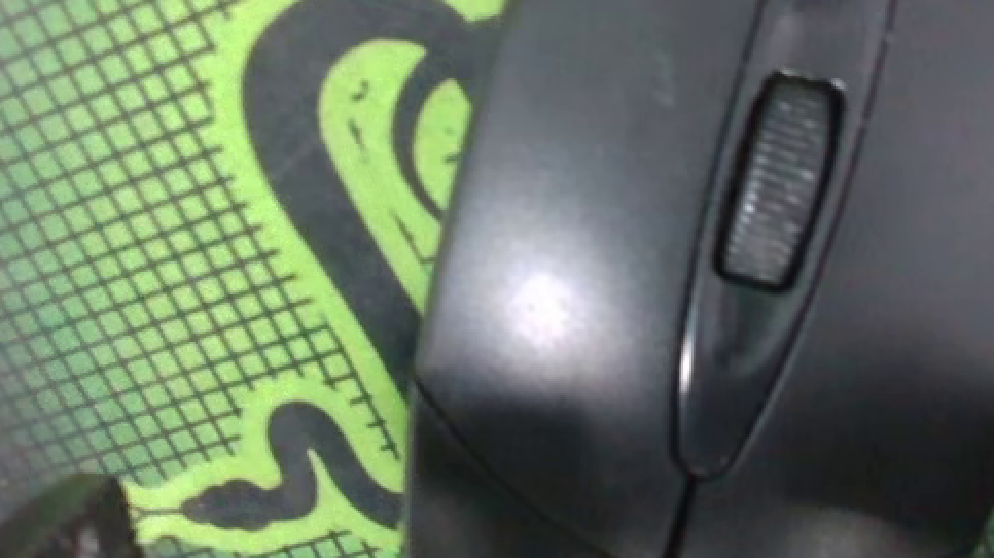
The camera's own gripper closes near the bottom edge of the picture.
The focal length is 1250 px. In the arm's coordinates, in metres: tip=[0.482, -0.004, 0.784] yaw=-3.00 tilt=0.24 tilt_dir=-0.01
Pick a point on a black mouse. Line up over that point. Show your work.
Black mouse: pixel (577, 264)
Going straight down, the gripper lands at: (586, 556)
Gap right in the picture: about -0.002 m
Gap up in the picture: about 0.028 m
Picture right, in the arm's axes = (cos(yaw), sin(yaw)) = (cos(-3.00), sin(-3.00)) = (-0.990, -0.141)
Picture up, in the arm's axes = (-sin(yaw), cos(yaw)) = (0.141, -0.990)
Move = gap right * picture right + gap up * picture up = -0.002 * (-0.990, -0.141) + 0.028 * (0.141, -0.990) = (0.006, -0.027) m
New position = tip + move = (0.482, -0.004) + (0.006, -0.027) = (0.488, -0.031) m
Distance to move = sqrt(0.006^2 + (-0.027)^2) = 0.028 m
Already lined up (within 0.02 m)? 0.028 >= 0.02, so no
